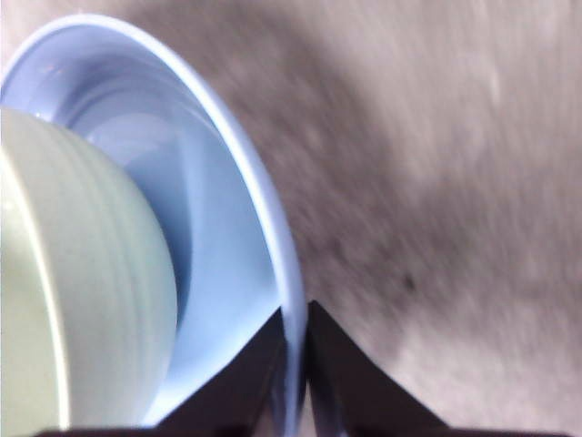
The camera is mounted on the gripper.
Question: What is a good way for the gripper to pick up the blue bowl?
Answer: Pinch its rim gently

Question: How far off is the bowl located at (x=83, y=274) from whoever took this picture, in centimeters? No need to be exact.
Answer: Maybe 10 centimeters.

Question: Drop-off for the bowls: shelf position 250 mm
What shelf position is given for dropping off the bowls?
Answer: 250 mm

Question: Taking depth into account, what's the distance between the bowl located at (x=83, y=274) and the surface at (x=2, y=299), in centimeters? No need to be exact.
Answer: That's roughly 10 centimeters.

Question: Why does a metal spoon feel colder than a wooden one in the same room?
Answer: Metal conducts heat away from your hand faster than wood does.

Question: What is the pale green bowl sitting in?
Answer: The blue bowl

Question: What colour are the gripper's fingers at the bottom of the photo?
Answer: The gripper's fingers are black.

